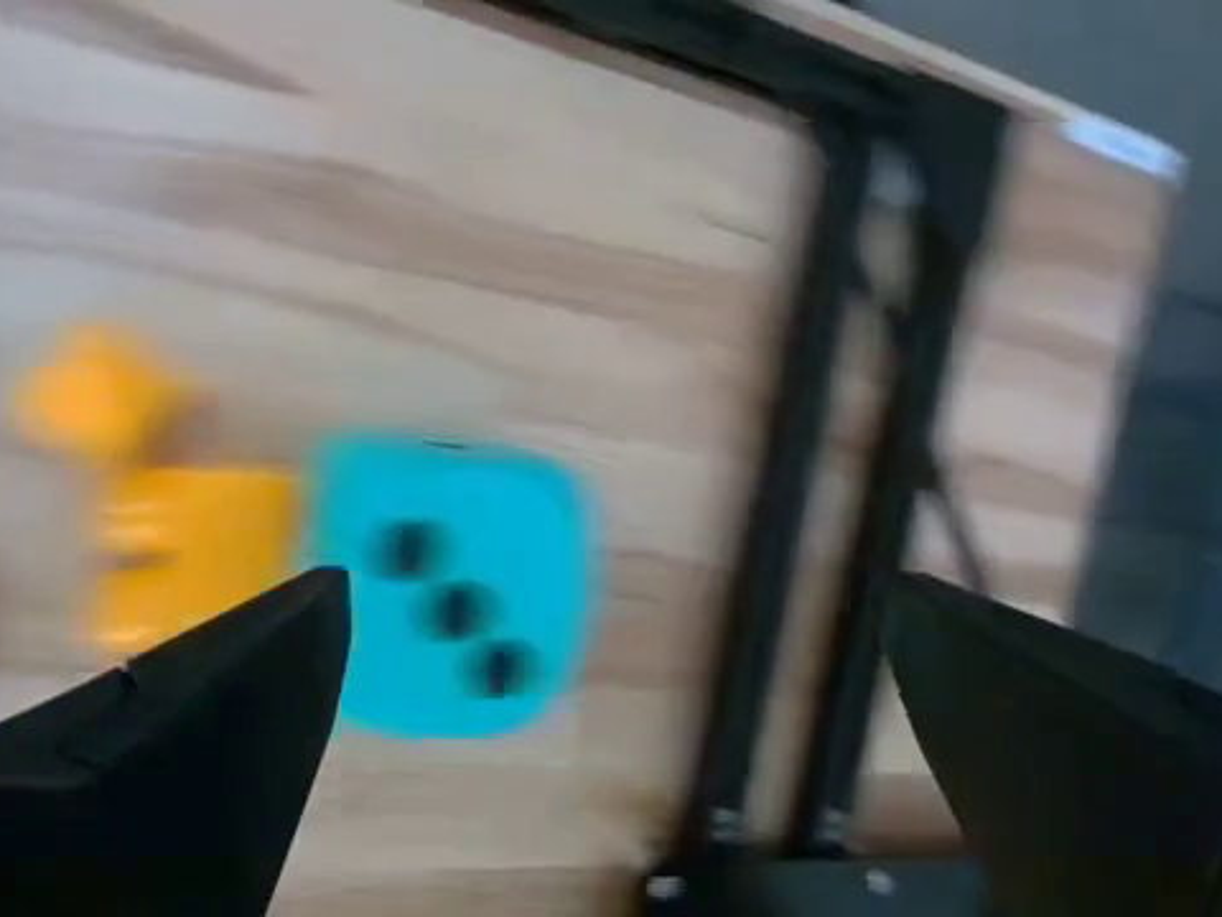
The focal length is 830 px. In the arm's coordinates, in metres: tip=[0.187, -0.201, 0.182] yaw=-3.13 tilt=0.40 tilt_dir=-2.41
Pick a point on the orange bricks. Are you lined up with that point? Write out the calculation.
Orange bricks: pixel (148, 485)
Going straight down, the gripper lands at: (451, 487)
Gap right in the image ≈ -0.081 m
Gap up in the image ≈ -0.003 m
Image right, in the arm's axes = (cos(yaw), sin(yaw)) = (cos(-3.13), sin(-3.13)) = (-1.000, -0.012)
Image up, in the arm's axes = (-sin(yaw), cos(yaw)) = (0.012, -1.000)
Move = gap right * image right + gap up * image up = -0.081 * (-1.000, -0.012) + (-0.003) * (0.012, -1.000) = (0.081, 0.004) m
Target = tip + move = (0.187, -0.201) + (0.081, 0.004) = (0.268, -0.197) m
Distance to move = sqrt(0.081^2 + 0.004^2) = 0.081 m
Lined up (within 0.02 m)? 0.081 >= 0.02, so no
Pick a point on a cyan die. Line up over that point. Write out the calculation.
Cyan die: pixel (451, 587)
Going straight down, the gripper lands at: (451, 487)
Gap right in the image ≈ 0.000 m
Gap up in the image ≈ -0.027 m
Image right, in the arm's axes = (cos(yaw), sin(yaw)) = (cos(-3.13), sin(-3.13)) = (-1.000, -0.012)
Image up, in the arm's axes = (-sin(yaw), cos(yaw)) = (0.012, -1.000)
Move = gap right * image right + gap up * image up = 0.000 * (-1.000, -0.012) + (-0.027) * (0.012, -1.000) = (0.000, 0.027) m
Target = tip + move = (0.187, -0.201) + (0.000, 0.027) = (0.187, -0.174) m
Distance to move = sqrt(0.000^2 + 0.027^2) = 0.027 m
Already lined up (within 0.02 m)? 0.027 >= 0.02, so no
